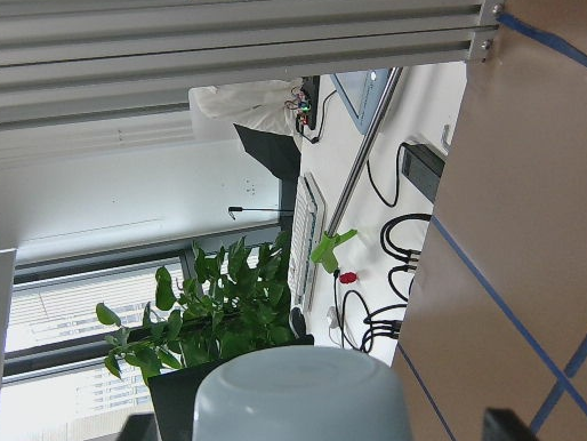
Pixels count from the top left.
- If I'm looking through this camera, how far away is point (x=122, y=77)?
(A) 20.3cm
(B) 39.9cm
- B
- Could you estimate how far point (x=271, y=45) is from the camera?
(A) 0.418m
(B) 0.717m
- A
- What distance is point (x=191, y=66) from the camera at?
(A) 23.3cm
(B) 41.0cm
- B
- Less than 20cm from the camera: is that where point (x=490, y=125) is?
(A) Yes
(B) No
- B
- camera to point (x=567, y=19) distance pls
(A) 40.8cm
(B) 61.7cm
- A
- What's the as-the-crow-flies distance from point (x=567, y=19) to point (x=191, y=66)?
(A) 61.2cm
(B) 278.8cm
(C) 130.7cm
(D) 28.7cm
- D
